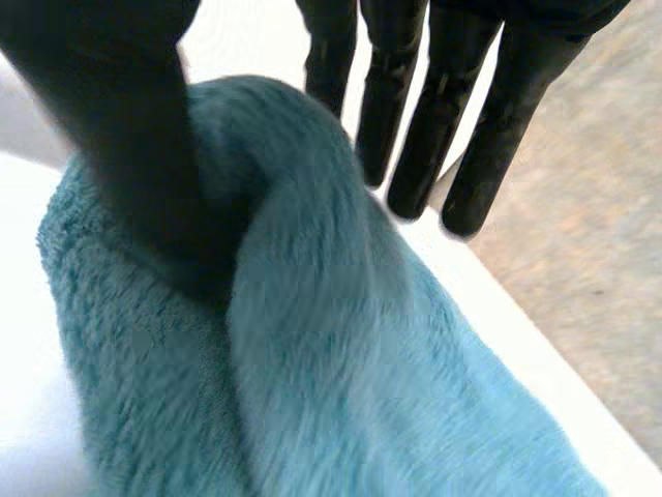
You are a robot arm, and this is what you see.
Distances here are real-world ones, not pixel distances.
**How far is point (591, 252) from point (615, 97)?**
9.8 inches.

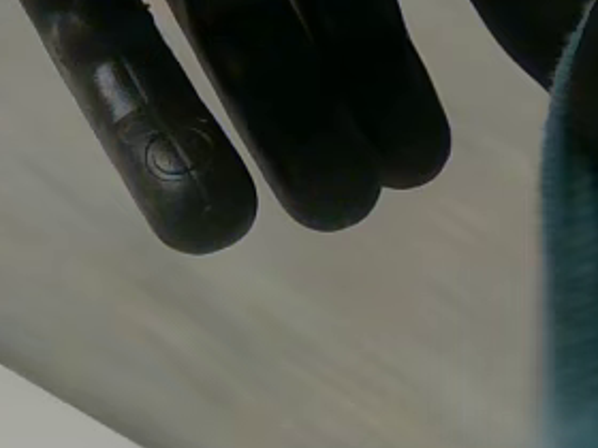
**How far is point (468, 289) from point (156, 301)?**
8.3 inches.

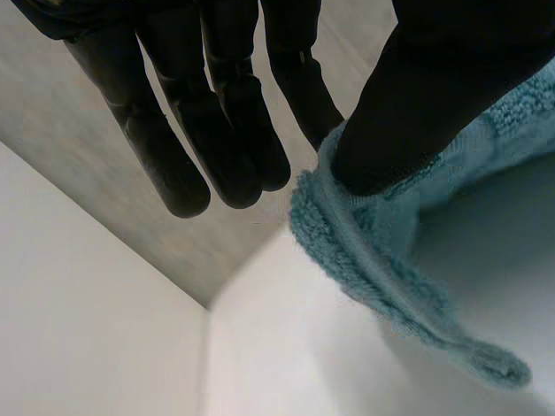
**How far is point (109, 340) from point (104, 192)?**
12.1 inches.

